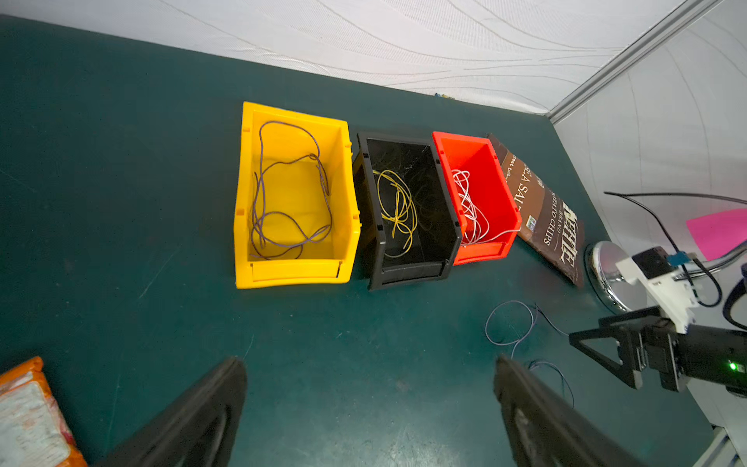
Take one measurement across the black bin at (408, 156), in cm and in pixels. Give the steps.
True size ≈ 18.3 cm
Endpoints: (394, 136), (417, 281)
Size in pixels = √((417 - 394)² + (281 - 136)²) = 147 px
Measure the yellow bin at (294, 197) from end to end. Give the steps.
True size ≈ 18.2 cm
Endpoints: (297, 112), (297, 283)
Size in pixels = 283 - 112 = 171 px
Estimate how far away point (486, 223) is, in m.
0.429
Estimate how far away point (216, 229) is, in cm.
29.9
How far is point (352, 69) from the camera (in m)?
0.481
